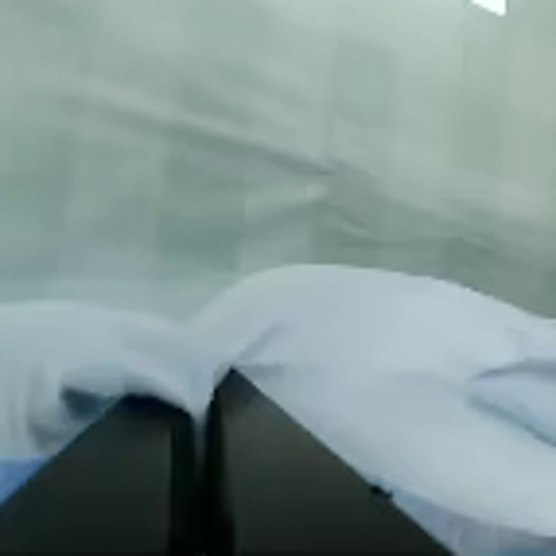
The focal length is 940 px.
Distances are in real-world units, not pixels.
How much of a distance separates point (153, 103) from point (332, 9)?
0.11 m

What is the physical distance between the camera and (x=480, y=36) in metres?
0.49

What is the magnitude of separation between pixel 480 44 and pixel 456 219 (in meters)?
0.09

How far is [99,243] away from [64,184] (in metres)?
0.03

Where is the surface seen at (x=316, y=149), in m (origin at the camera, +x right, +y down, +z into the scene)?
(0.018, -0.058, 0.423)

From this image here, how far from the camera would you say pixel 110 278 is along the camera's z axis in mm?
362

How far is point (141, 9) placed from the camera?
37.6cm

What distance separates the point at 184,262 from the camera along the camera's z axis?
1.252 ft

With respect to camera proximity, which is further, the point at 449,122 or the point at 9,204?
the point at 449,122

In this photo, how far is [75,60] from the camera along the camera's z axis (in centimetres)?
35.8

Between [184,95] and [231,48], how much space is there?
3.3 centimetres

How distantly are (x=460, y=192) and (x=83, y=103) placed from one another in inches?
8.05

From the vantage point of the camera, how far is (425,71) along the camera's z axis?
465 mm

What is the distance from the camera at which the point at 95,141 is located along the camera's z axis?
36.0 centimetres

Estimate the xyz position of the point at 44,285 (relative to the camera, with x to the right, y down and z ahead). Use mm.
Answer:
(-87, 3, 346)

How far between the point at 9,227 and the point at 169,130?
0.08 meters

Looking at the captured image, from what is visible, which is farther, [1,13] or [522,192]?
[522,192]

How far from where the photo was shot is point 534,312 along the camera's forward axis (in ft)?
1.64

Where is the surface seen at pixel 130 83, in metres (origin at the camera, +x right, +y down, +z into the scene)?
(-0.059, -0.078, 0.371)

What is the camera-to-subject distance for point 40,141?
347 millimetres
